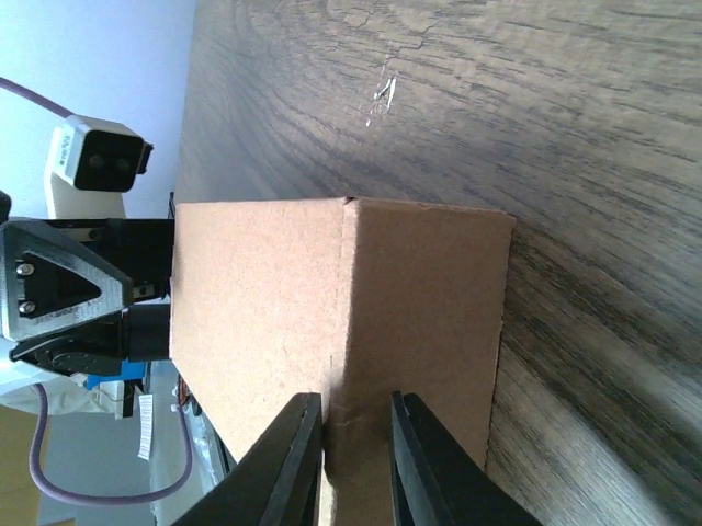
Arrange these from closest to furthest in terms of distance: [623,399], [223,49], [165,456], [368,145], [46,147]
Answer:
[623,399], [368,145], [223,49], [46,147], [165,456]

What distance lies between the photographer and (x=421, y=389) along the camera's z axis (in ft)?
0.33

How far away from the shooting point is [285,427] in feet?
0.24

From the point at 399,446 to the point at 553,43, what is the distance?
100 millimetres

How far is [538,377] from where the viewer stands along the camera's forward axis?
106 millimetres

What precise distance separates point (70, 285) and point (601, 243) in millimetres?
265

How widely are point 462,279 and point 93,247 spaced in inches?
10.76

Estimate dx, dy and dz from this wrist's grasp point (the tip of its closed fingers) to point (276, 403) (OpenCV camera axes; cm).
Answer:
(-2.1, 0.3, 2.0)

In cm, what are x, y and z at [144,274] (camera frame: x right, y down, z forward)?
(-15.2, 0.9, 31.6)

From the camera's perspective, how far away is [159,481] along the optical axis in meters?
0.74

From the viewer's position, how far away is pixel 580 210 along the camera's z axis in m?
0.10

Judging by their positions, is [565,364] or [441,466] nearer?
[441,466]

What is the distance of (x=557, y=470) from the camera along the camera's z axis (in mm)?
100

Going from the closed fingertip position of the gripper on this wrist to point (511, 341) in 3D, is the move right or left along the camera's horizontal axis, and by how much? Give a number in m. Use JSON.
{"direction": "right", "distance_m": 0.041}

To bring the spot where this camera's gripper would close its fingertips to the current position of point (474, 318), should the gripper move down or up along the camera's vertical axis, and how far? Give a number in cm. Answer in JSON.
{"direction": "up", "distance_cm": 2.0}

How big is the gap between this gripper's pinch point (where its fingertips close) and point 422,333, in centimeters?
2.4

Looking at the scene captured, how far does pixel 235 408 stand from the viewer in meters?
0.14

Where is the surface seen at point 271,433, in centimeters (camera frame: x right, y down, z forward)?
(-1.3, 2.9, 7.2)

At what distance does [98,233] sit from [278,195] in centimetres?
13.0

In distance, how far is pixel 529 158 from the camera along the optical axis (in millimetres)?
109

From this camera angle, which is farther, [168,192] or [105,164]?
[168,192]

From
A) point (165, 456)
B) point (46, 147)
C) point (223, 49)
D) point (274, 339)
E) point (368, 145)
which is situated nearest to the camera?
point (274, 339)

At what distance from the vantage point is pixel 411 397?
8.8 cm

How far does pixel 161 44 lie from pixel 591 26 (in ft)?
2.10

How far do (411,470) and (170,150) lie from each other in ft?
2.30

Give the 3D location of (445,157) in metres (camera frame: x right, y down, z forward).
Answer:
(0.031, -0.034, 0.136)

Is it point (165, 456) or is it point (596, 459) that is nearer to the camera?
point (596, 459)
